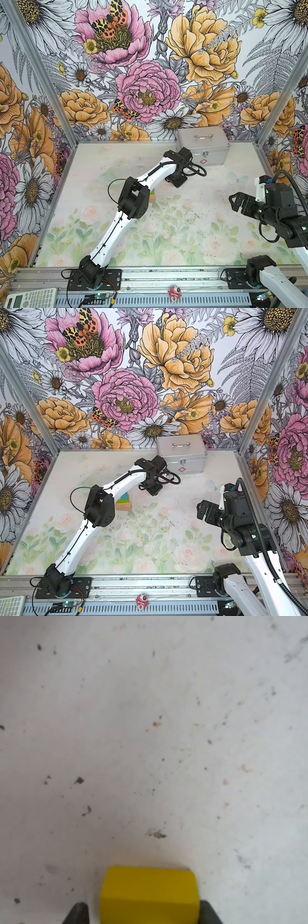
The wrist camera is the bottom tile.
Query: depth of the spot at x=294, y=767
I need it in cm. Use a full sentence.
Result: The camera sees the spot at x=294, y=767 at a depth of 8.7 cm.
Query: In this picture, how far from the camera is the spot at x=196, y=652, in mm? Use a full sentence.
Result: The spot at x=196, y=652 lies at roughly 78 mm from the camera.
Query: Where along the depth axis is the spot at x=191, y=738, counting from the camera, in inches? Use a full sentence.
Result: The spot at x=191, y=738 appears at a camera distance of 3.3 in.
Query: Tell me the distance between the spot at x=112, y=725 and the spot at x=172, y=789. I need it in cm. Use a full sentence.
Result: distance from the spot at x=112, y=725 to the spot at x=172, y=789 is roughly 2.7 cm
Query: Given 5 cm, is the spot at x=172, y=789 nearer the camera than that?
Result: no
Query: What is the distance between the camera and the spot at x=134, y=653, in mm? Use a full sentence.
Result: The depth of the spot at x=134, y=653 is 78 mm.
